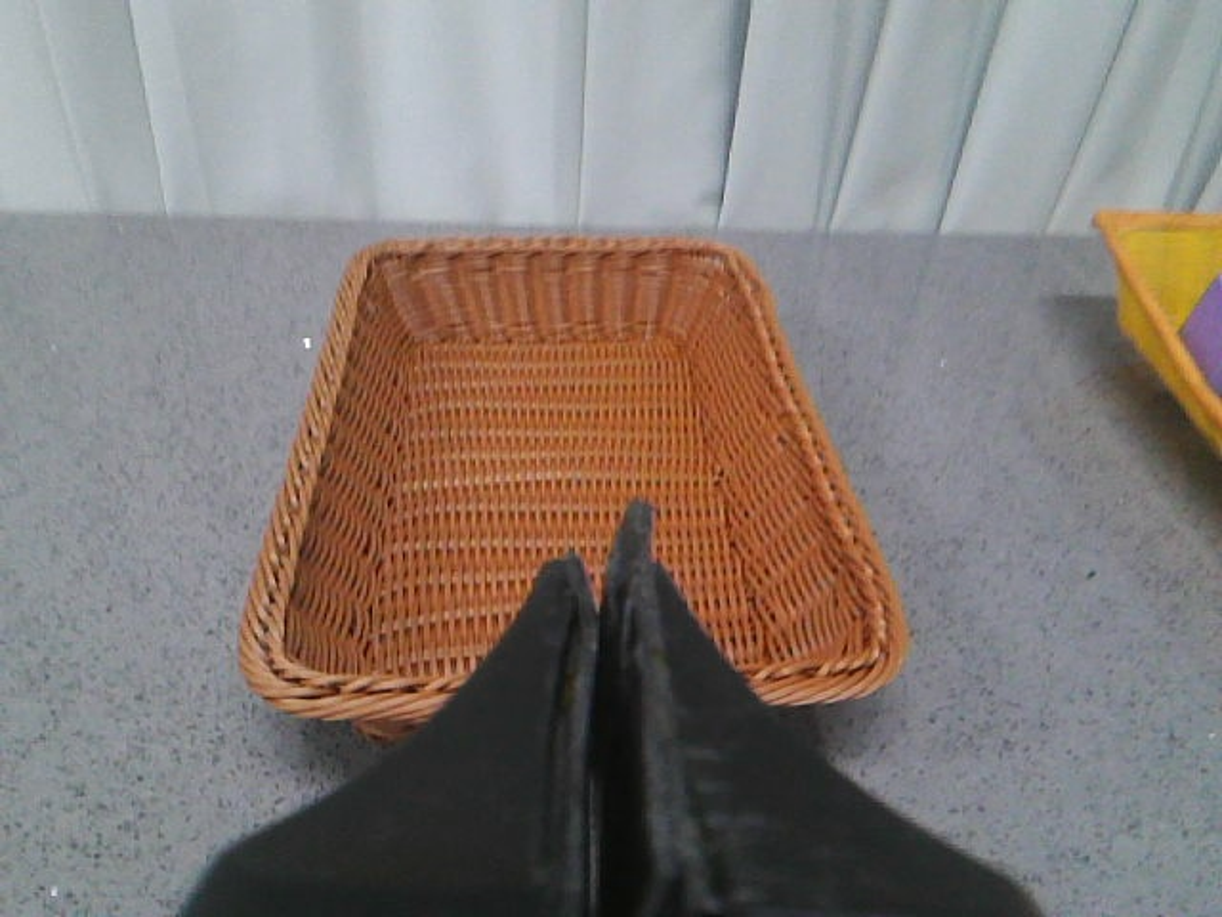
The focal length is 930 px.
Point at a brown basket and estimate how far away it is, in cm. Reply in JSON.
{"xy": [510, 386], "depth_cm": 54.9}
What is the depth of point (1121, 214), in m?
0.62
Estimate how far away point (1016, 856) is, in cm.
35.3
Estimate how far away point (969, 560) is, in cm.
47.5
